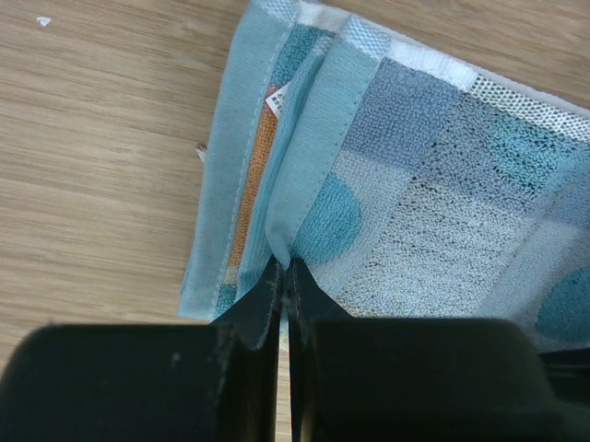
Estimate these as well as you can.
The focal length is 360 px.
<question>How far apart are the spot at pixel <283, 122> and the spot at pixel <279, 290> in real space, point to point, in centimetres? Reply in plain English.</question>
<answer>The Euclidean distance from the spot at pixel <283, 122> to the spot at pixel <279, 290> measures 5.8 cm.</answer>
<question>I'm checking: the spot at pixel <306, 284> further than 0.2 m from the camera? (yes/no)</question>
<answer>no</answer>
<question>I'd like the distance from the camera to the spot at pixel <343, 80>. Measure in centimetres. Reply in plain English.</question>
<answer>The range from the camera to the spot at pixel <343, 80> is 12.2 cm.</answer>
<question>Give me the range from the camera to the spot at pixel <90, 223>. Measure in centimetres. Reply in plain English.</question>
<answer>The depth of the spot at pixel <90, 223> is 14.2 cm.</answer>
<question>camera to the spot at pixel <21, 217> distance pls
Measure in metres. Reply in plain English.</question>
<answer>The camera is separated from the spot at pixel <21, 217> by 0.139 m.</answer>
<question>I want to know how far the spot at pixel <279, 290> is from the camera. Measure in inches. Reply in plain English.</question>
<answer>From where the picture was taken, the spot at pixel <279, 290> is about 4.6 in away.</answer>
